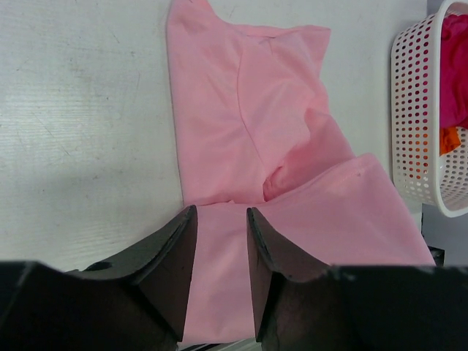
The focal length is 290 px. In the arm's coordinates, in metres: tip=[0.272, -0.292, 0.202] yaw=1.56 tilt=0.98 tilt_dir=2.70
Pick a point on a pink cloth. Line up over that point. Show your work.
Pink cloth: at (262, 144)
Going straight down, the gripper lands at: (139, 189)
Error right in the image ≈ 0.152 m
Error up in the image ≈ 0.056 m
Image right, in the arm's axes = (cos(yaw), sin(yaw)) = (cos(1.56), sin(1.56)) = (0.011, 1.000)
Image up, in the arm's axes = (-sin(yaw), cos(yaw)) = (-1.000, 0.011)
Move = error right × image right + error up × image up = 0.152 × (0.011, 1.000) + 0.056 × (-1.000, 0.011) = (-0.054, 0.153) m
New position = tip + move = (0.272, -0.292) + (-0.054, 0.153) = (0.218, -0.139) m
Length of the move = √((-0.054)² + 0.153²) = 0.162 m
Already lined up (within 0.02 m)? 0.162 ≥ 0.02, so no
